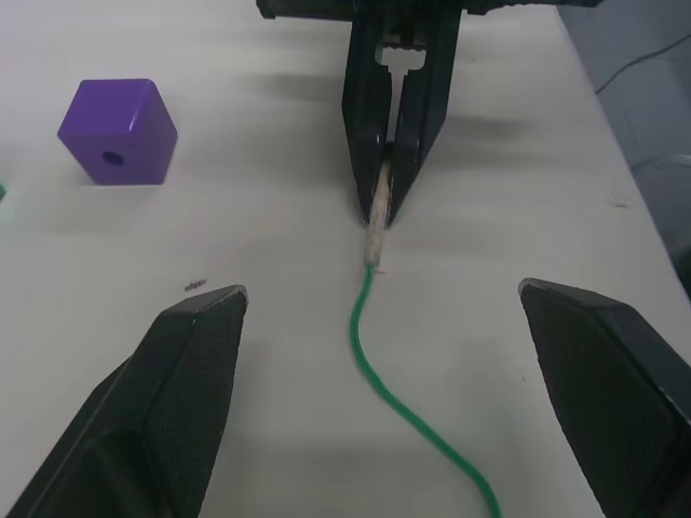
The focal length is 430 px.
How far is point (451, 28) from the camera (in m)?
0.138
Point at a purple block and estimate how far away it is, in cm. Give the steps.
Location: (119, 130)
Edge pixels: (58, 133), (176, 131)
Size in the image = √((176 - 58)² + (133 - 131)²) = 118 px
Real size ≈ 4.2 cm
Depth = focal length × real size / size in the image = 430 × 4.2 / 118 = 15.3 cm
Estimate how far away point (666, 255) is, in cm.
14.1
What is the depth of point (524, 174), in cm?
16.1
